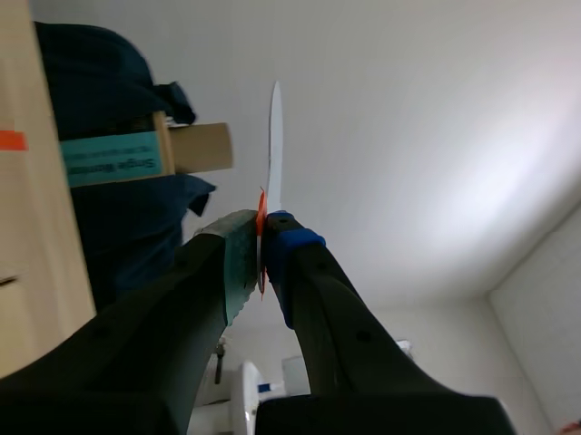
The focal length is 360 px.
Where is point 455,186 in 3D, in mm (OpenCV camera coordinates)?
(633, -116, 1408)

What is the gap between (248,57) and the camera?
93.3 cm

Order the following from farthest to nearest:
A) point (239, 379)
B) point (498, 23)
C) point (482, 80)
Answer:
point (239, 379), point (482, 80), point (498, 23)

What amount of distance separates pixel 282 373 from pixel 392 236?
1.336m

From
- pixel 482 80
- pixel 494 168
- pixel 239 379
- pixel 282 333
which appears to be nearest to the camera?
pixel 482 80

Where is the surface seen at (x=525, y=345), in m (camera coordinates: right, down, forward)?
(1.373, 0.784, 2.103)

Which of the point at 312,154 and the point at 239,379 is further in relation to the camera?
the point at 239,379

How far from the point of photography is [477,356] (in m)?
2.267

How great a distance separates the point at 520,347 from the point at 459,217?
3.882 feet

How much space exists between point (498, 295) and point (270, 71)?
83.21 inches

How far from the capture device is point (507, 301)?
2.190m

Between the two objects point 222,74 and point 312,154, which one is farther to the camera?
point 312,154

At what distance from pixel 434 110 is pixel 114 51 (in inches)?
36.44

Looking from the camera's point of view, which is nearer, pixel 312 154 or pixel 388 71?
pixel 388 71

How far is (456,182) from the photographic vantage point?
139.4 cm

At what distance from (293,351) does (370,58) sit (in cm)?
200.5

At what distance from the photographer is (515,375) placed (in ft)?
7.200

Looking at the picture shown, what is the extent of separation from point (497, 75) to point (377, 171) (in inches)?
18.64

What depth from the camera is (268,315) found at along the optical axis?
7.463ft

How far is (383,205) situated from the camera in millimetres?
1466

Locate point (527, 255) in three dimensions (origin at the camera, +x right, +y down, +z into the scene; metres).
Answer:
(1.275, 0.219, 1.935)

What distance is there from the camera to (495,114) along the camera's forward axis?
45.17 inches

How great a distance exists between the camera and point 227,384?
233.2cm
